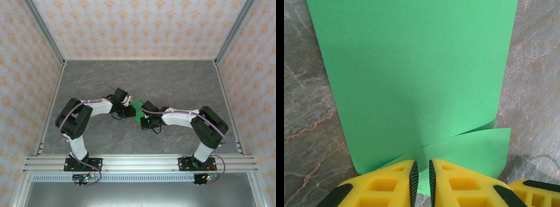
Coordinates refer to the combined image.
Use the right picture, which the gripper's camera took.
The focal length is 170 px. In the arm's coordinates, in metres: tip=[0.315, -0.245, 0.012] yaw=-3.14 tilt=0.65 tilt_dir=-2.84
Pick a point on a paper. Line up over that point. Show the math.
Paper: at (413, 77)
Spot straight below the gripper: (419, 164)
Offset right in the picture ≈ -0.003 m
Offset up in the picture ≈ 0.049 m
Picture right, in the arm's axes = (cos(yaw), sin(yaw)) = (cos(-3.14), sin(-3.14)) = (-1.000, -0.002)
Picture up, in the arm's axes = (-sin(yaw), cos(yaw)) = (0.002, -1.000)
Move = offset right × picture right + offset up × picture up = -0.003 × (-1.000, -0.002) + 0.049 × (0.002, -1.000) = (0.003, -0.049) m
Goal = tip + move = (0.315, -0.245) + (0.003, -0.049) = (0.318, -0.294) m
Distance to move = √(0.003² + (-0.049)²) = 0.049 m
Lined up before moving (within 0.02 m)? 0.049 ≥ 0.02, so no
